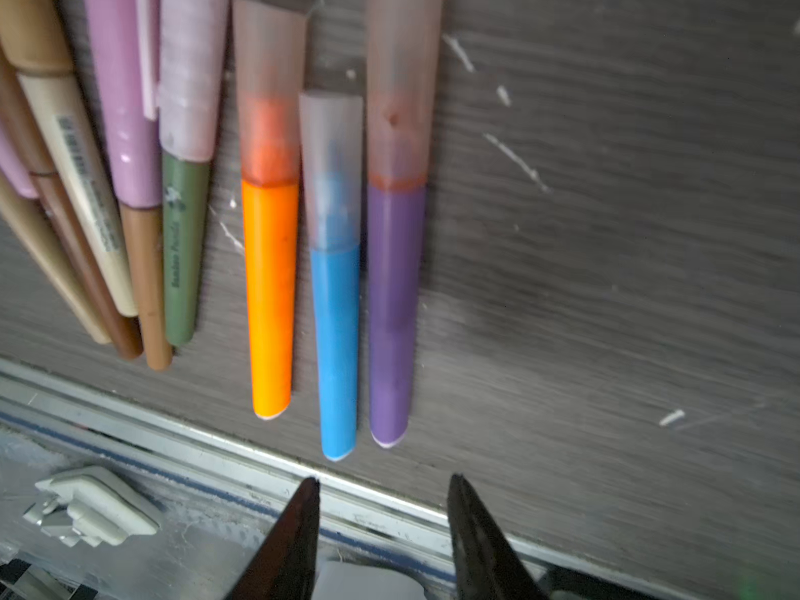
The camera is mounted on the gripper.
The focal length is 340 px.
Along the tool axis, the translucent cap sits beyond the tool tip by 1.1 in.
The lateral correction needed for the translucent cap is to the left.
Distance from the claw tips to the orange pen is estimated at 2.6 in.
